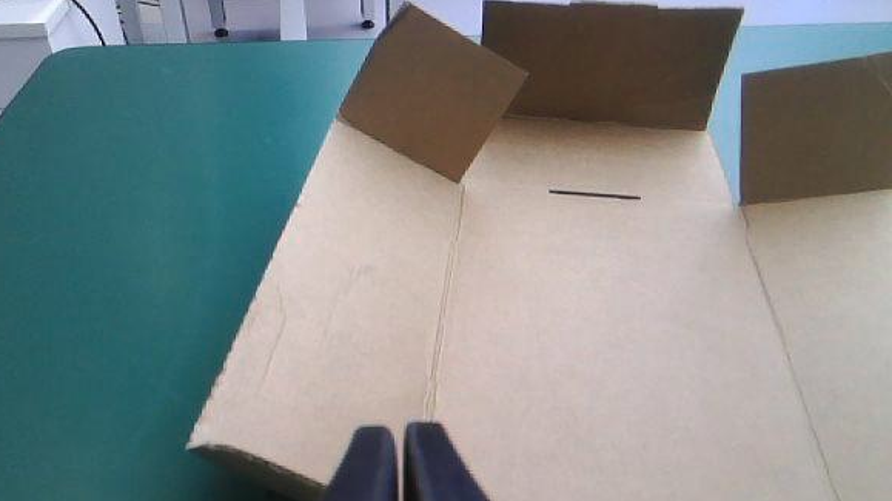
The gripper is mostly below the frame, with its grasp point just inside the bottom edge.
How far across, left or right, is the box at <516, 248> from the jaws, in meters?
0.077 m to the right.
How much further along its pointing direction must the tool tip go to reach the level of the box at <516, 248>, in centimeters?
33.7 cm.
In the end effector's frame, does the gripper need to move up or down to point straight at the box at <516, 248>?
Down.
